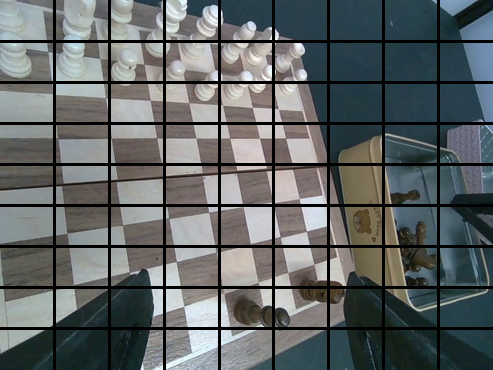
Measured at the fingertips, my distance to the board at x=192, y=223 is 128 millimeters.
